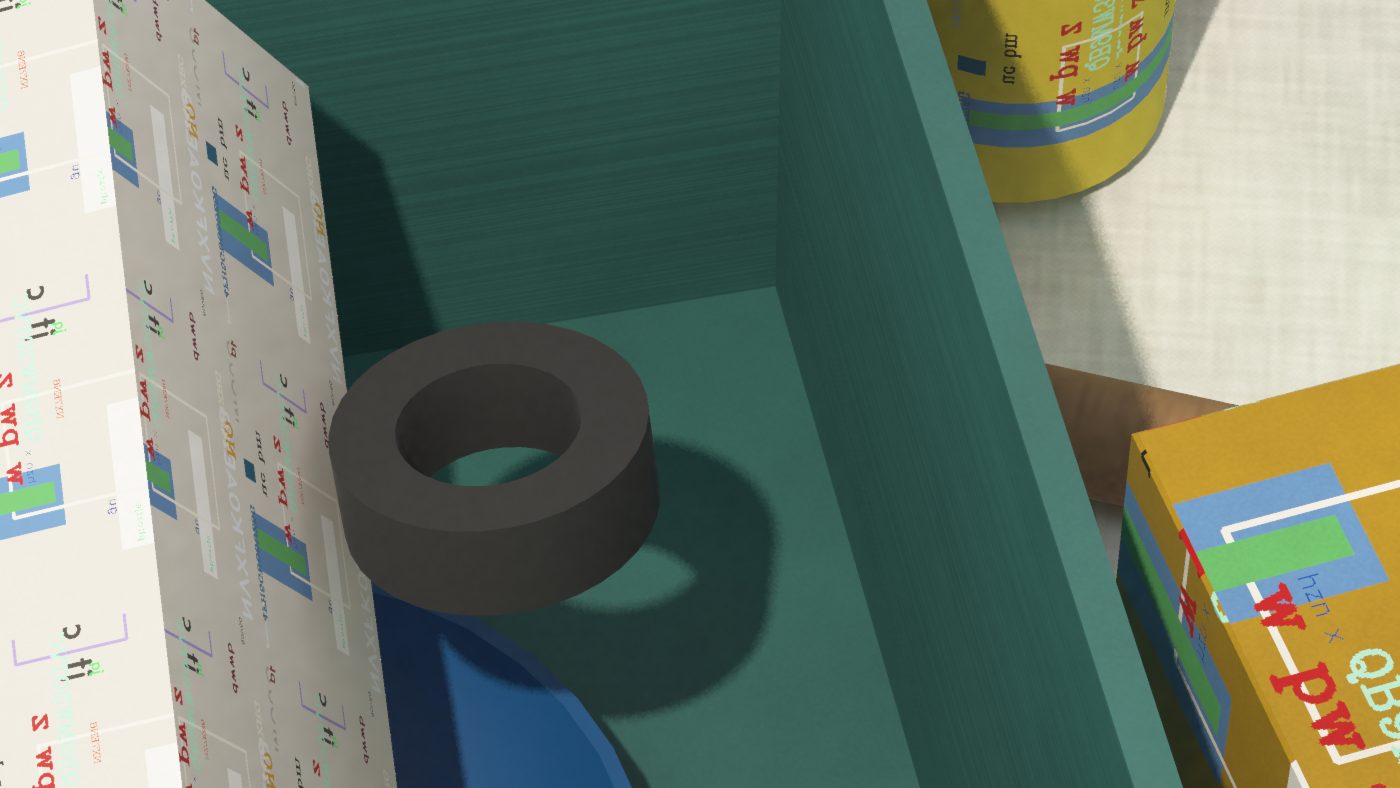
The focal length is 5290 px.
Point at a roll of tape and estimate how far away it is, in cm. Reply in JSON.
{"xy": [509, 523], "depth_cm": 87.9}
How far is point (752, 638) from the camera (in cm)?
103.3
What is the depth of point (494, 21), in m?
1.009
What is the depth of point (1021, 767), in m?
0.902
